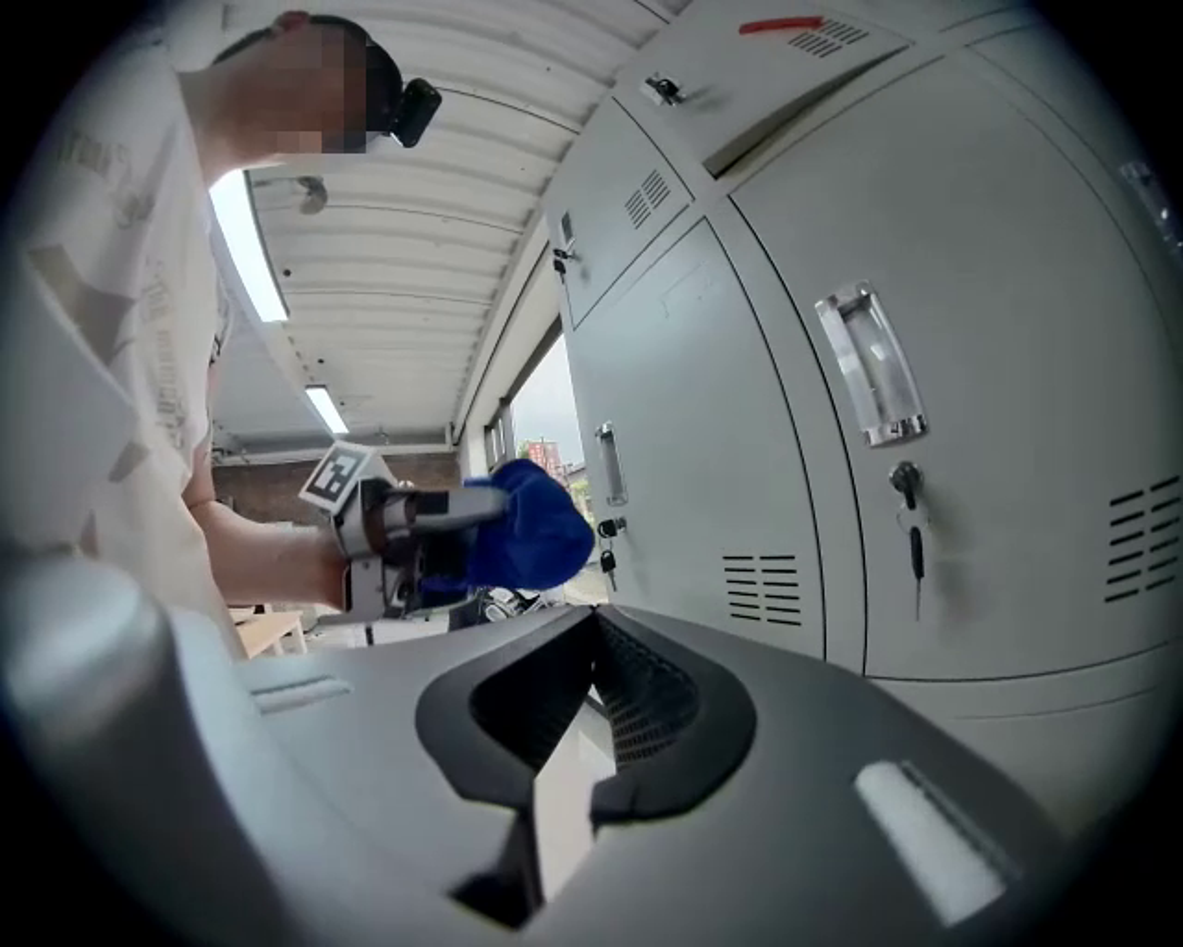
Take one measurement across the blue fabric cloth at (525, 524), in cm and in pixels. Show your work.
True span ≈ 8.5 cm
Edge pixels: (481, 524), (586, 524)
Span in the image = 586 - 481 = 105 px
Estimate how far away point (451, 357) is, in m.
2.678
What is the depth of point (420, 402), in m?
3.406
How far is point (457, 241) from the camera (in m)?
1.412
